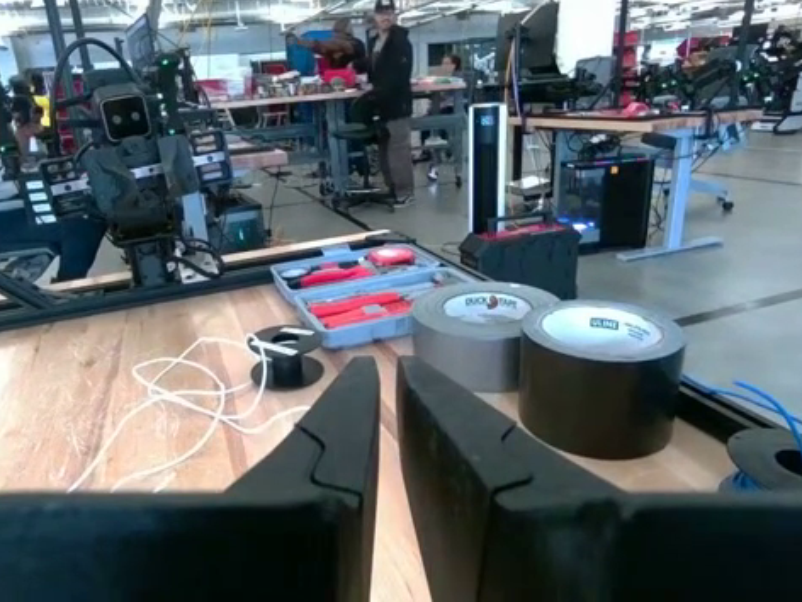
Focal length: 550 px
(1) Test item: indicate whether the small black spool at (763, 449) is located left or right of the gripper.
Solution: The small black spool at (763, 449)? right.
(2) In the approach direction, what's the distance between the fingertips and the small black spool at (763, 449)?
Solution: Looks like 6.4 inches.
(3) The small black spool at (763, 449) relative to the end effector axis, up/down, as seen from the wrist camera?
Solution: 5.4 inches down relative to the gripper axis.
